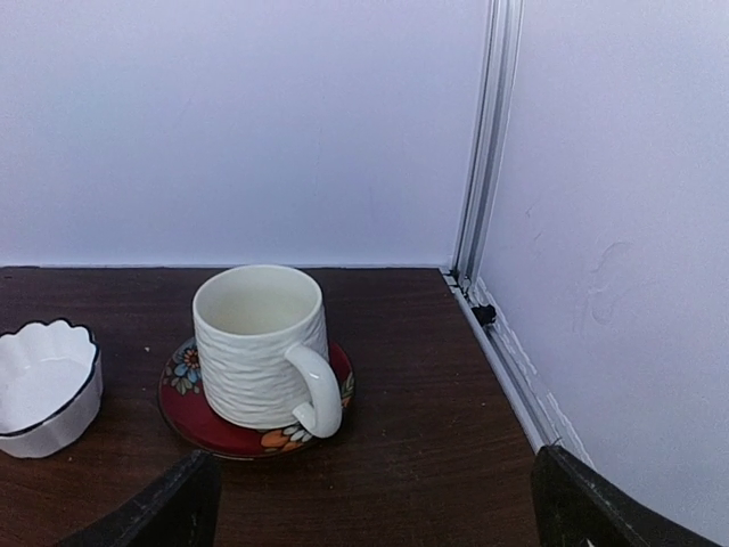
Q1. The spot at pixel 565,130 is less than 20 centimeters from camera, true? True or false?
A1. false

